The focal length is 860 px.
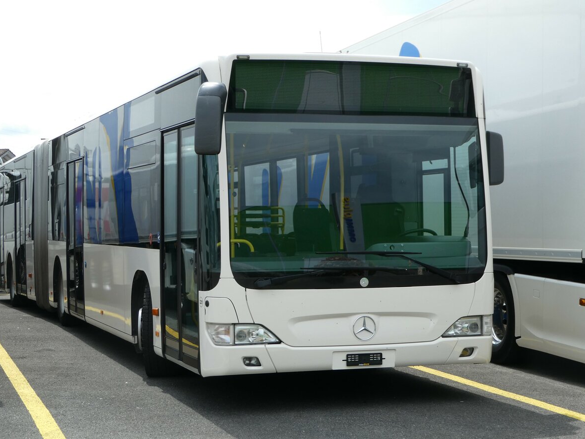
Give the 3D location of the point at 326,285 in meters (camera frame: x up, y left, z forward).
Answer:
(-0.51, -0.26, 6.62)

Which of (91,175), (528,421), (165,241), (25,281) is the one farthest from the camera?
(25,281)

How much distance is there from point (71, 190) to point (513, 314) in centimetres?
636

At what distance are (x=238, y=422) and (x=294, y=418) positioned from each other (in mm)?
447

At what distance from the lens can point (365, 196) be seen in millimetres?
6744

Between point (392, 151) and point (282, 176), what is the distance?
974 mm

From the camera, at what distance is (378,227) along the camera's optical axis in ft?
22.0

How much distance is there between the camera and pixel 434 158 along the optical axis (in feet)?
22.8

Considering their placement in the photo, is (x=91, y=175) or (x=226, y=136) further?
(x=91, y=175)

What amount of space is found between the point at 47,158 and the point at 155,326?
264 inches

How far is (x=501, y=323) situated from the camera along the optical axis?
9539 millimetres

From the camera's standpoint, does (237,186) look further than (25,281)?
No

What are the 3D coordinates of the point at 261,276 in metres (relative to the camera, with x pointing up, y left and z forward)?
(-0.43, 0.24, 6.52)

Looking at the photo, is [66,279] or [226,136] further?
[66,279]

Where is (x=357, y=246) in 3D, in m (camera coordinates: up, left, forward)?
(-0.21, -0.50, 6.69)

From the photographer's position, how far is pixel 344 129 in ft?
22.3

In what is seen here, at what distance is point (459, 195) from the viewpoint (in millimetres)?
7024

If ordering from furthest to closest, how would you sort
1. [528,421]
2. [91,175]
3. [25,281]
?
[25,281]
[91,175]
[528,421]

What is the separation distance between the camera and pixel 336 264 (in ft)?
21.8

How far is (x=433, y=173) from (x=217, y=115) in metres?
1.84

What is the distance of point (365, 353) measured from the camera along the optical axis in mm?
6693

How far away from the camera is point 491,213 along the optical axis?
9.26 m

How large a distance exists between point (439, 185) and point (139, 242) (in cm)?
326
